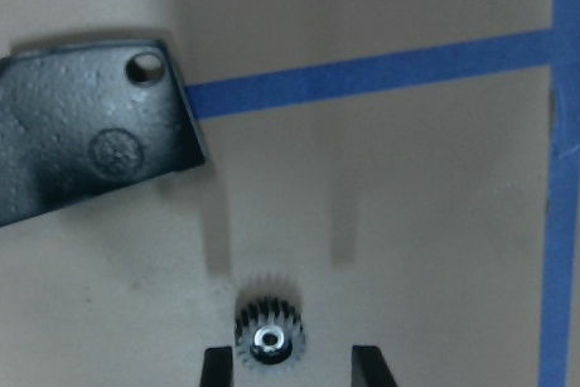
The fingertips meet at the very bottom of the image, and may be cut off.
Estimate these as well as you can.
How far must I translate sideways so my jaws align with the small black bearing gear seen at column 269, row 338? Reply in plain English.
The left/right gap between the gripper fingers and the small black bearing gear seen at column 269, row 338 measures 0.5 cm left.

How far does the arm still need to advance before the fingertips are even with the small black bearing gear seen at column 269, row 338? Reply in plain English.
The approach-axis offset between the TCP and the small black bearing gear seen at column 269, row 338 is 2.6 cm.

